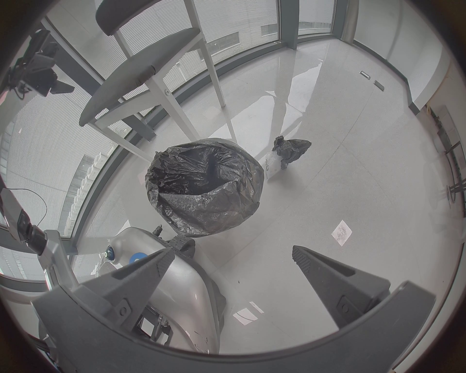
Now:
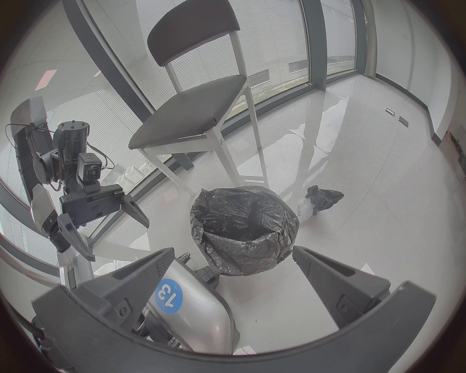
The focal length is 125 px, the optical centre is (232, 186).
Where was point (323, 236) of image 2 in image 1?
[294, 190]
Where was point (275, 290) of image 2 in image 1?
[251, 248]
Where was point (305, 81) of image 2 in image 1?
[275, 39]
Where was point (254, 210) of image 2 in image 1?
[212, 163]
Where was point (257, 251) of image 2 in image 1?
[215, 204]
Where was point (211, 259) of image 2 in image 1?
[171, 221]
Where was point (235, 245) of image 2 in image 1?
[190, 200]
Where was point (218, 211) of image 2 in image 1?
[175, 170]
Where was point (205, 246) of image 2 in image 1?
[163, 209]
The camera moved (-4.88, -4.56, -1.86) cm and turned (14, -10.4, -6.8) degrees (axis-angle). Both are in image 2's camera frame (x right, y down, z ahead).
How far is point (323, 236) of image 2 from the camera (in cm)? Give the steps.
In image 1: (294, 190)
Lens distortion: too large to triangulate
Depth ≈ 41.6 cm
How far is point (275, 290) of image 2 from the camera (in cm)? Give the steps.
In image 1: (251, 248)
Lens distortion: too large to triangulate
Depth ≈ 37.8 cm
